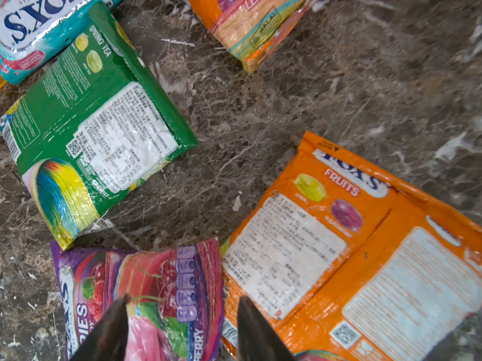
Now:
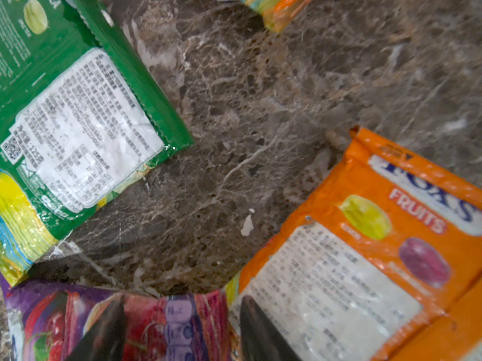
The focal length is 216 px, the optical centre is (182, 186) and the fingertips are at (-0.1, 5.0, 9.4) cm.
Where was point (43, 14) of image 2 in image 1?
[99, 60]
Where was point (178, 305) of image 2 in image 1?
[186, 248]
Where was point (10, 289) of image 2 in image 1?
[61, 252]
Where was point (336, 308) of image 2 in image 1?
[293, 249]
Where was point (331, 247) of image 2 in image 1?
[288, 208]
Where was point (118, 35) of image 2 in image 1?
[148, 73]
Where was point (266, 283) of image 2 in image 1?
[247, 236]
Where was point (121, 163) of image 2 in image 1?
[148, 158]
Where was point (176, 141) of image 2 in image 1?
[186, 141]
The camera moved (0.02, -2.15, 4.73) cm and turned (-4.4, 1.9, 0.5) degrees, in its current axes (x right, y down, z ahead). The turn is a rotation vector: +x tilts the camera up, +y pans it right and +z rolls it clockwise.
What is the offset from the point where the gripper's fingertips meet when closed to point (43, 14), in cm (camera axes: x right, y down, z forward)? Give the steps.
In image 1: (99, 60)
Lens distortion: small
Without the rotation = (99, 60) rotated by (4.4, -1.9, -0.5) degrees = (85, 35)
Shift in x = 85 − 43 = 42 px
Pixels from centre = 85 − 182 = -97 px
Depth = (focal length × move right − pixels from centre × move ahead) / shift = (216 × 0.02 − (-97) × 4.73) / 42 = (4.32 − (-458.81)) / 42 = 463.13 / 42 = 11.0 cm
Right of the camera ≈ -7.1 cm
Down from the camera ≈ -8.3 cm
Offset = (right, down, depth) − fingertips = (-7.1, -8.3, 11.0) − (-0.1, 5.0, 9.4) = (-7.0, -13.3, 1.6) cm
Between the fingers? no
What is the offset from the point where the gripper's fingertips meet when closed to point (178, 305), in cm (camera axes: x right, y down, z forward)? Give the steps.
In image 1: (186, 248)
Lens distortion: small
Without the rotation = (186, 248) rotated by (4.4, -1.9, -0.5) degrees = (179, 230)
Shift in y = 230 − 305 = -75 px
Pixels from centre = 230 − 186 = 44 px
Depth = (focal length × move down − pixels from centre × move ahead) / shift = (216 × (-2.15) − 44 × 4.73) / (-75) = (-464.4 − 208.12) / (-75) = -672.52 / (-75) = 9.0 cm
Right of the camera ≈ -0.1 cm
Down from the camera ≈ 4.6 cm
Offset = (right, down, depth) − fingertips = (-0.1, 4.6, 9.0) − (-0.1, 5.0, 9.4) = (0.0, -0.4, -0.4) cm
Between the fingers? yes
